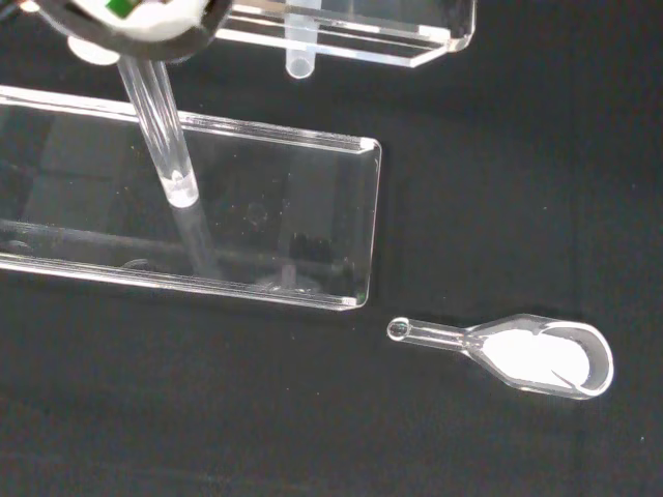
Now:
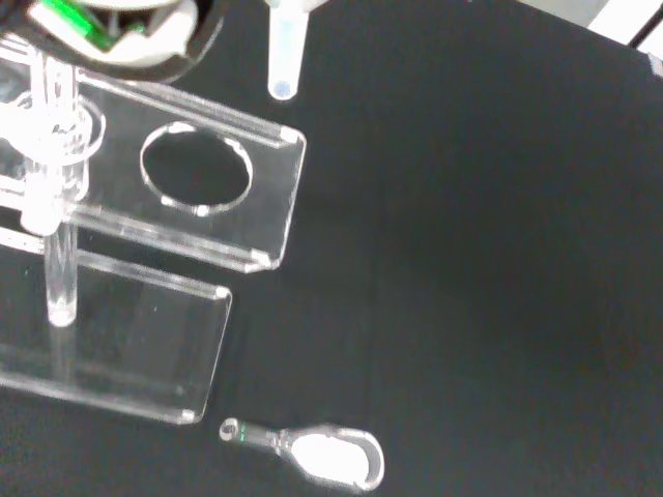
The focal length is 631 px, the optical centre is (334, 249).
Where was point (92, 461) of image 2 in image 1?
[240, 365]
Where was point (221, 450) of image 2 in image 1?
[392, 346]
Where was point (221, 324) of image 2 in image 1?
[372, 186]
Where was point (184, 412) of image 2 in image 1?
[342, 302]
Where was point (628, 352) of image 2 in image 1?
out of view
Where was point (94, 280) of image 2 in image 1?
[215, 147]
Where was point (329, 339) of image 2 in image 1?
[518, 197]
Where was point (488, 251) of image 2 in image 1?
out of view
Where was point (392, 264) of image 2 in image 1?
[595, 88]
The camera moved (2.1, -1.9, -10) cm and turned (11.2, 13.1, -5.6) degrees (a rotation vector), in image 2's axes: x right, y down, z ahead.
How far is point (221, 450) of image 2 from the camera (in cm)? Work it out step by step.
In image 1: (392, 346)
Lens distortion: small
Corrected for the turn = (392, 346) rotated by (-11.2, -13.1, 5.6) degrees = (229, 478)
Parallax in y = 478 - 450 = 28 px
Pixels from centre = 478 - 249 = 229 px
Depth = (focal length * move down - pixels from centre * move ahead) / parallax = (631 * (-1.9) - 229 * (-10)) / 28 = (-1198.9 - (-2290)) / 28 = 1091.1 / 28 = 39.0 cm
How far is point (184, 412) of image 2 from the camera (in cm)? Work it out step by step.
In image 1: (342, 302)
Lens distortion: small
Corrected for the turn = (342, 302) rotated by (-11.2, -13.1, 5.6) degrees = (181, 427)
Parallax in y = 427 - 412 = 15 px
Pixels from centre = 427 - 249 = 178 px
Depth = (focal length * move down - pixels from centre * move ahead) / parallax = (631 * (-1.9) - 178 * (-10)) / 15 = (-1198.9 - (-1780)) / 15 = 581.1 / 15 = 38.7 cm
